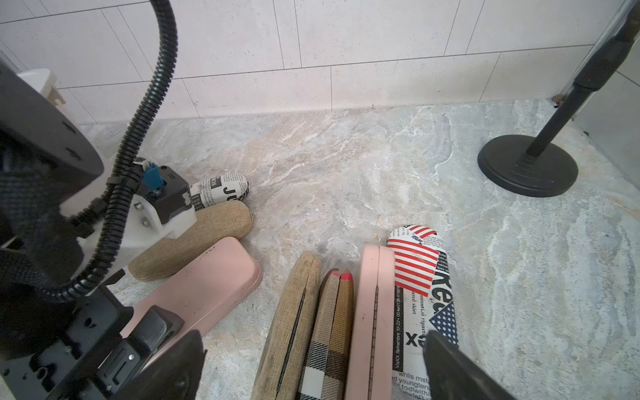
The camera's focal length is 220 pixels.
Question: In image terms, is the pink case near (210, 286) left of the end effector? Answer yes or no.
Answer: Yes

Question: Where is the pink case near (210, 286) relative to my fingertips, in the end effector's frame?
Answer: Left 11.5 cm, down 9.7 cm and forward 13.0 cm

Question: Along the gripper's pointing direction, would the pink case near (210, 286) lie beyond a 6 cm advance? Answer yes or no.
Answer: Yes

